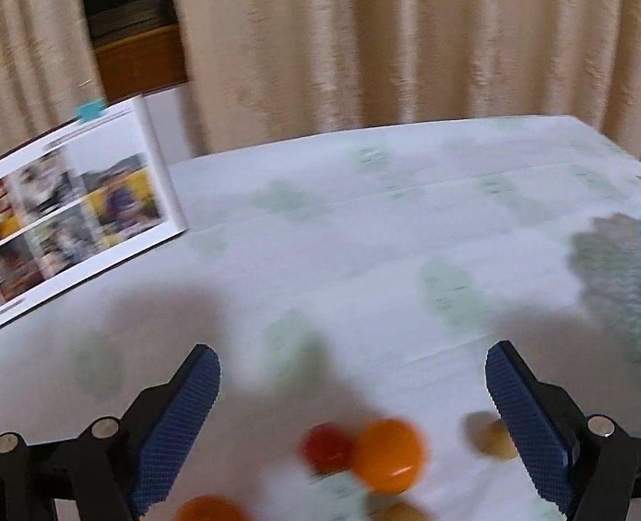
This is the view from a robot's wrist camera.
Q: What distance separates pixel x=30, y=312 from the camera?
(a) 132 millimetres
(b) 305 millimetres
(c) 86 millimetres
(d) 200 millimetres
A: (b)
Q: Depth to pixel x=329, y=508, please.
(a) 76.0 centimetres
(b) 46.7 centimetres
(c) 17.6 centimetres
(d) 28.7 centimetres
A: (c)
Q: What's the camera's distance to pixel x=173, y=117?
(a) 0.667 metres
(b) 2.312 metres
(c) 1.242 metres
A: (a)
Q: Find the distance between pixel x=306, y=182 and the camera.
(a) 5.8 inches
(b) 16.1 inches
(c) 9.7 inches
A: (b)
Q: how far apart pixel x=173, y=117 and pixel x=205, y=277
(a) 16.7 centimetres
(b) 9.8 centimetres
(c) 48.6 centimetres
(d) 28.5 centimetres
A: (c)
